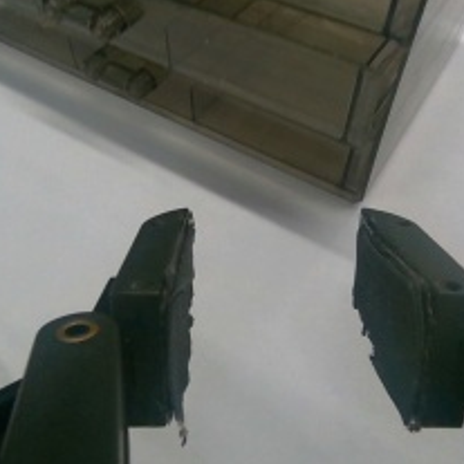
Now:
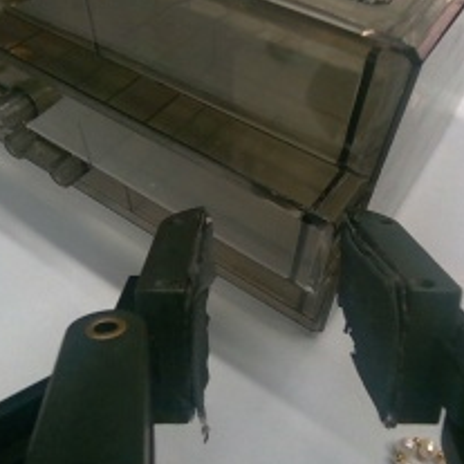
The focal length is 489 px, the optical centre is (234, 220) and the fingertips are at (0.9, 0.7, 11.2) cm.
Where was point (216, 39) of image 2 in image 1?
out of view
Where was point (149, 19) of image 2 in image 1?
out of view
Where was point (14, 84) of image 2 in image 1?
[106, 3]
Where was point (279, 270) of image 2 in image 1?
[333, 128]
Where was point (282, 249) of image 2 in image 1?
[339, 104]
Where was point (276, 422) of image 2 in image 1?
[325, 278]
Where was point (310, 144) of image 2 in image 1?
[361, 18]
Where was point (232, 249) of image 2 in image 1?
[291, 122]
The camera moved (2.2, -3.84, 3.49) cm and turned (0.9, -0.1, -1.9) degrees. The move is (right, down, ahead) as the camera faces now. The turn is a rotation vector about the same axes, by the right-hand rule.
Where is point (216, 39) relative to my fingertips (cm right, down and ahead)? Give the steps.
Match in image 1: out of view, so can't triangulate
Estimated depth ≈ 10.3 cm
Right of the camera = (x − centre x) × depth / focal length = (216 − 234) × 10.3 / 489 = -0.4 cm
Down from the camera = (y − centre y) × depth / focal length = (39 − 220) × 10.3 / 489 = -3.8 cm
Offset = (right, down, depth) − fingertips = (-0.4, -3.8, 10.3) − (0.9, 0.7, 11.2) = (-1.3, -4.5, -0.9) cm
Between the fingers? no
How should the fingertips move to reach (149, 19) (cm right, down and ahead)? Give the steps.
Match in image 1: out of view, so can't triangulate
Estimated depth ≈ 11.1 cm
Right of the camera = (x − centre x) × depth / focal length = (149 − 234) × 11.1 / 489 = -1.9 cm
Down from the camera = (y − centre y) × depth / focal length = (19 − 220) × 11.1 / 489 = -4.6 cm
Offset = (right, down, depth) − fingertips = (-1.9, -4.6, 11.1) − (0.9, 0.7, 11.2) = (-2.8, -5.3, -0.1) cm
Between the fingers? no
